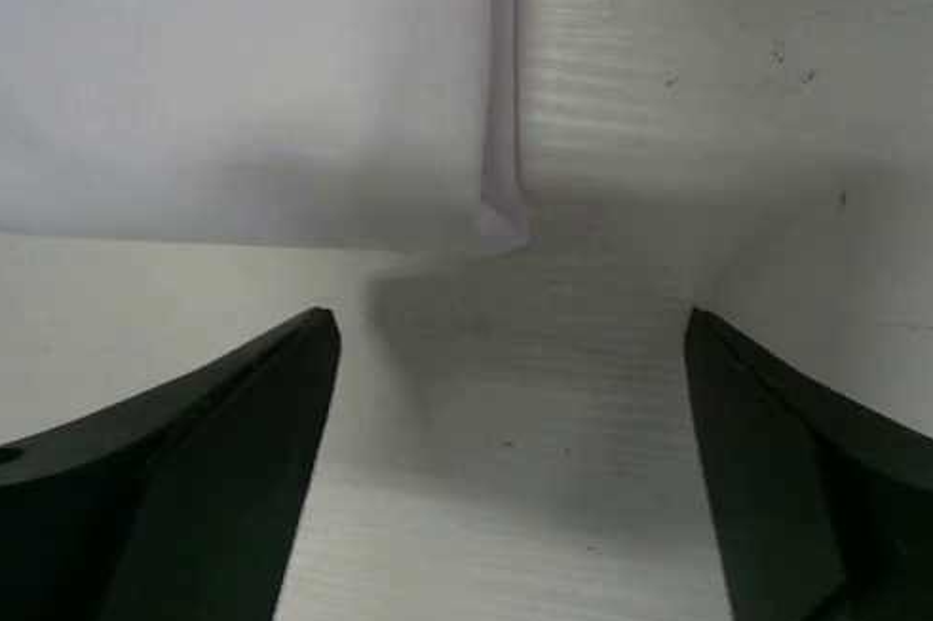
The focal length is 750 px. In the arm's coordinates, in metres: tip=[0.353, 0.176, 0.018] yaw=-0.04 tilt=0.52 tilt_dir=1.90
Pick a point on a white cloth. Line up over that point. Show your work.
White cloth: pixel (223, 8)
Going straight down, the gripper lands at: (519, 311)
Gap right in the picture ~ -0.056 m
Gap up in the picture ~ 0.060 m
Picture right, in the arm's axes = (cos(yaw), sin(yaw)) = (cos(-0.04), sin(-0.04)) = (0.999, -0.040)
Picture up, in the arm's axes = (-sin(yaw), cos(yaw)) = (0.040, 0.999)
Move = gap right * picture right + gap up * picture up = -0.056 * (0.999, -0.040) + 0.060 * (0.040, 0.999) = (-0.054, 0.062) m
New position = tip + move = (0.353, 0.176) + (-0.054, 0.062) = (0.299, 0.238) m
Distance to move = sqrt((-0.054)**2 + 0.062**2) = 0.082 m
Lined up before the move (within 0.02 m)? 0.082 >= 0.02, so no
